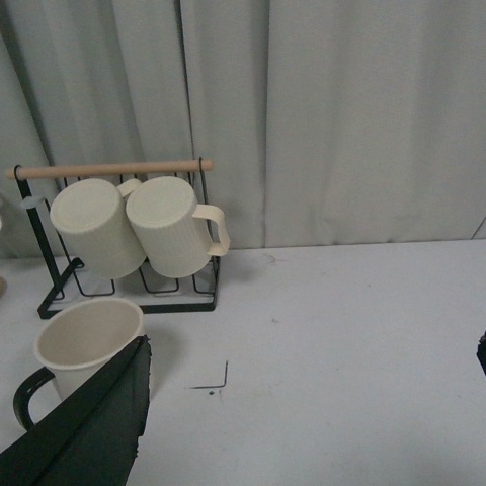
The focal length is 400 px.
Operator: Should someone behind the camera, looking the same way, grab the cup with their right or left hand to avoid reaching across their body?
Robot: Left
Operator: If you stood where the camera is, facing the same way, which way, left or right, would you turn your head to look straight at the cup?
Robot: Left
